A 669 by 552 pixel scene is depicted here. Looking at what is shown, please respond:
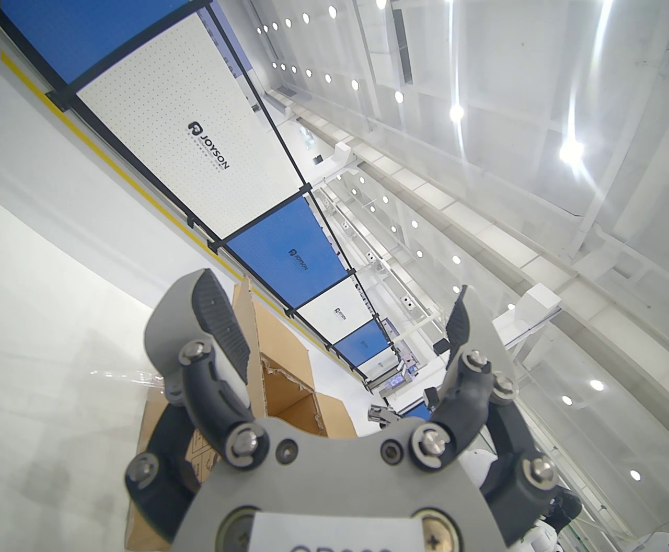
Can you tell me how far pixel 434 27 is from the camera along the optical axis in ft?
22.320

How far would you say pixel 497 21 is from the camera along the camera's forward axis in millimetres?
5457

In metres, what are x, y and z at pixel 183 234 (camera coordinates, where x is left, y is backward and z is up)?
(1.362, -2.108, 0.360)

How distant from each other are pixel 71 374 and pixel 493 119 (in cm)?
990.1

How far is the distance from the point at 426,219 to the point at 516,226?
3.242m

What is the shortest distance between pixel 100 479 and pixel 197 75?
2271mm

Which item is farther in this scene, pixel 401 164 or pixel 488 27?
pixel 401 164

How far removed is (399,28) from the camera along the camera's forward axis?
304.14 inches

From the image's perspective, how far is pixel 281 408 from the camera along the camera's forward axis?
618mm

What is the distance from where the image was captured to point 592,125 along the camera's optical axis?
529.9 cm

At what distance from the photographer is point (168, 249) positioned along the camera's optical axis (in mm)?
1771

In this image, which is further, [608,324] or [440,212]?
[440,212]

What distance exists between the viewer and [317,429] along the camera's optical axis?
1.794 ft

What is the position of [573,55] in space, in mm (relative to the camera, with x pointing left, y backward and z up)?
(-5070, -4717, 4840)

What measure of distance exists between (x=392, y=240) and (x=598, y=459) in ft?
34.983

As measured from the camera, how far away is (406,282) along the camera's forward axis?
10.851m

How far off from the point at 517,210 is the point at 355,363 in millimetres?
7522

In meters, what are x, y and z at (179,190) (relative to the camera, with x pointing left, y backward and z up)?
(1.377, -2.070, 0.734)

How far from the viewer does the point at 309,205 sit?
2788mm

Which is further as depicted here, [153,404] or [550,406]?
[550,406]

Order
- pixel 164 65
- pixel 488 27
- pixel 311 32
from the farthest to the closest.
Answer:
1. pixel 311 32
2. pixel 488 27
3. pixel 164 65

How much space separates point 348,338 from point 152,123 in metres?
4.181

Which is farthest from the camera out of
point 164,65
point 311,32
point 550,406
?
point 311,32
